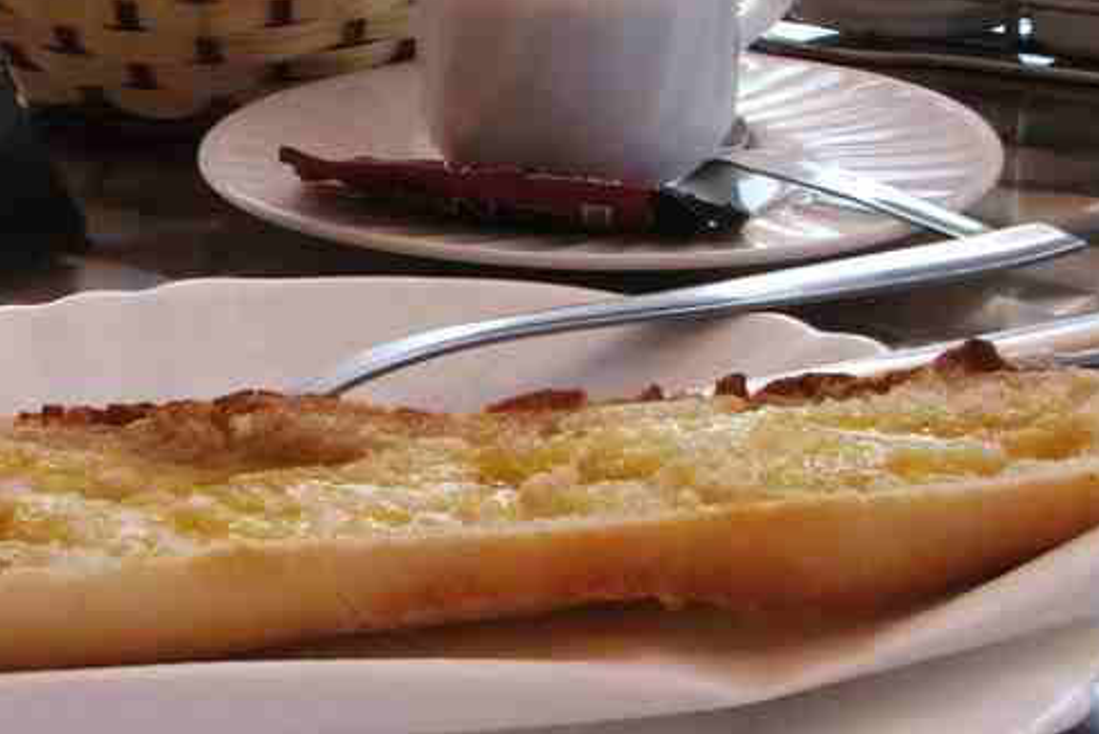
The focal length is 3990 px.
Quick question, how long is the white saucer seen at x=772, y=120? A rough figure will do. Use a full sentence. The real-world length of the white saucer seen at x=772, y=120 comes to approximately 15 cm.
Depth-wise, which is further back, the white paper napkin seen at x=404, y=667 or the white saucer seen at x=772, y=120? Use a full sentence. Of the two, the white paper napkin seen at x=404, y=667 and the white saucer seen at x=772, y=120, the farther is the white saucer.
